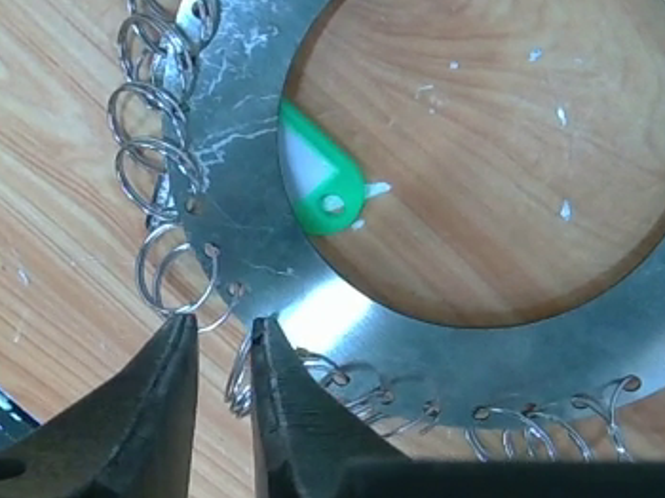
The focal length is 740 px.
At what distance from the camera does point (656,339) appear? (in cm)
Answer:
17.2
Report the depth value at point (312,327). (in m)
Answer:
0.184
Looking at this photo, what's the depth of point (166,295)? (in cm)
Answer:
19.1
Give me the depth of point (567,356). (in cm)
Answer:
17.6
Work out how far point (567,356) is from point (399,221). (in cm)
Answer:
4.9
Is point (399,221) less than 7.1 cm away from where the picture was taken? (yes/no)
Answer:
no
